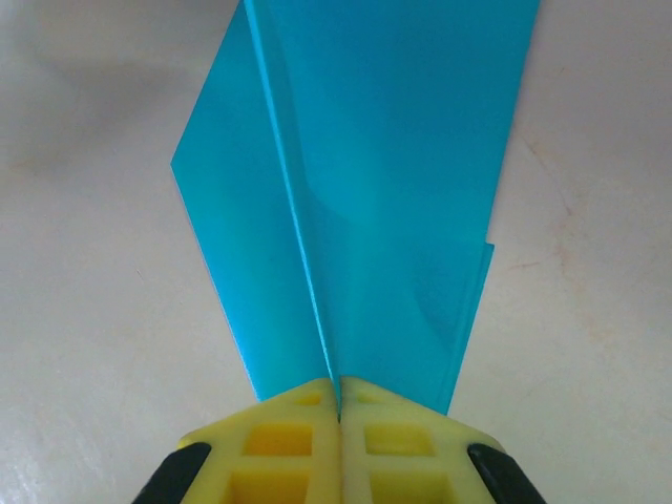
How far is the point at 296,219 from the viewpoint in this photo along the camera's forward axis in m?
0.12

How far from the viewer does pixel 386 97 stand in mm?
114

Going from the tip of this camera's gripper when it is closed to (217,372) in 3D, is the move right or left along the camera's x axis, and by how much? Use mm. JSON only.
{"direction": "left", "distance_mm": 33}

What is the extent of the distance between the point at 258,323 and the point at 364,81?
0.244 feet

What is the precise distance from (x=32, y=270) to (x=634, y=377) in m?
0.18

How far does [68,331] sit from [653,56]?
0.592ft

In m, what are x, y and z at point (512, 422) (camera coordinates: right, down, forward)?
(0.037, 0.035, 0.085)

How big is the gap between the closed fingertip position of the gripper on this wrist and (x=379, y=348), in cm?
1.5

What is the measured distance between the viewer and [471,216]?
98 mm

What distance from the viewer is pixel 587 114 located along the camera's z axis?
0.10 m

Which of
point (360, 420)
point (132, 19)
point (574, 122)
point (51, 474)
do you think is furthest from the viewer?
point (132, 19)

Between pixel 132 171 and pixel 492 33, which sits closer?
pixel 492 33

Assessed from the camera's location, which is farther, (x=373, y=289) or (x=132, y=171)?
(x=132, y=171)

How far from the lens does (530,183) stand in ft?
0.32

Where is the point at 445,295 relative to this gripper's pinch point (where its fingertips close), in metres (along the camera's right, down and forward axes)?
(0.025, -0.024, 0.002)

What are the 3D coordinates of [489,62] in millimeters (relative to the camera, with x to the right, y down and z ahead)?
(40, -49, 106)

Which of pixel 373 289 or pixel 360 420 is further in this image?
pixel 373 289

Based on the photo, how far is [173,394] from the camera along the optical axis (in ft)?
0.38

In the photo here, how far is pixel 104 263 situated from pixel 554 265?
0.438 ft

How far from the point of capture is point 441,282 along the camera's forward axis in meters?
0.10

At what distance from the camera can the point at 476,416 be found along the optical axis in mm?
88

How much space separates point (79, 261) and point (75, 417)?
1.99 inches

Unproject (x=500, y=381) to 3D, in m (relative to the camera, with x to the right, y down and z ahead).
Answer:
(0.036, 0.028, 0.088)

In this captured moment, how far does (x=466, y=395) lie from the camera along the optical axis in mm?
89

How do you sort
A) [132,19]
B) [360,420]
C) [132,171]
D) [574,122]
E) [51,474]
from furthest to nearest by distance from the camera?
[132,19] → [132,171] → [51,474] → [574,122] → [360,420]

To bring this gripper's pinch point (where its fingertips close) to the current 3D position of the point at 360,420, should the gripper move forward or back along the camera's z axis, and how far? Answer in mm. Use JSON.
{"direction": "back", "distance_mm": 22}

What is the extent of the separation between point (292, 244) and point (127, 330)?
5.9 centimetres
